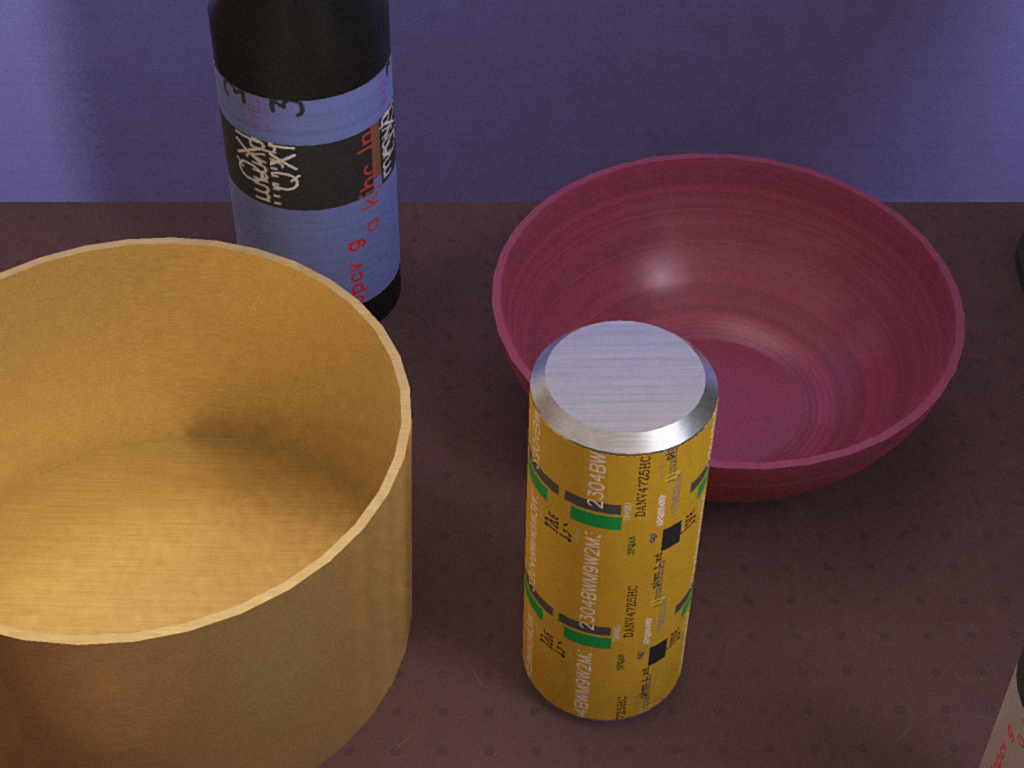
(1) Depth check: is the can at pixel (614,515) in front of the point at (894,221) from the camera's point of view? Return a boolean.
Solution: True
(2) What's the distance from my viewpoint to the bowl at pixel (756,297)?
Solution: ~27.2 inches.
(3) how far away is the point at (182,588) from the camera in this shot
Solution: ~23.3 inches.
(4) Has the point at (170,343) got more than 50 inches of space between it and the camera? Return a boolean.
Solution: False
(5) What's the depth to the point at (613,742)?
Solution: ~21.8 inches.
(6) How far is the point at (51,721) from where the picture was taken?
Solution: ~19.4 inches.
(7) Who's closer to the camera, the point at (181,720) or the point at (874,192)?
Solution: The point at (181,720).
(8) The point at (170,343) is how far from the can at pixel (614,515)?
Solution: ~8.0 inches.
